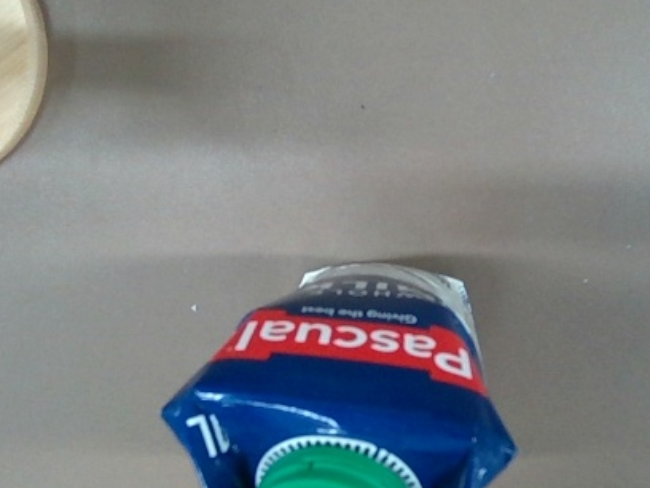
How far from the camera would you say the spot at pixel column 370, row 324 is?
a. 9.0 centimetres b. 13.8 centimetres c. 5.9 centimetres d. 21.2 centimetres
b

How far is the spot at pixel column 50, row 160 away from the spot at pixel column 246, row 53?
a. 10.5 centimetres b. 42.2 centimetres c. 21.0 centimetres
a

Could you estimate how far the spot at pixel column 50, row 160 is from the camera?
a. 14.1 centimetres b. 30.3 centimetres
b

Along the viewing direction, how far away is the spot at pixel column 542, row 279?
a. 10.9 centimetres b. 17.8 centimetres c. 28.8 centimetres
c

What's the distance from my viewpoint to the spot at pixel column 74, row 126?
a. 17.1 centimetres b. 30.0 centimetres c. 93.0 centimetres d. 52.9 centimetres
b

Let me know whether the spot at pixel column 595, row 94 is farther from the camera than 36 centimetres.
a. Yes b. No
b

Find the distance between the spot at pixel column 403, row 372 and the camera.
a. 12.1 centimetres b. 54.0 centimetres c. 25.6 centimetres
a

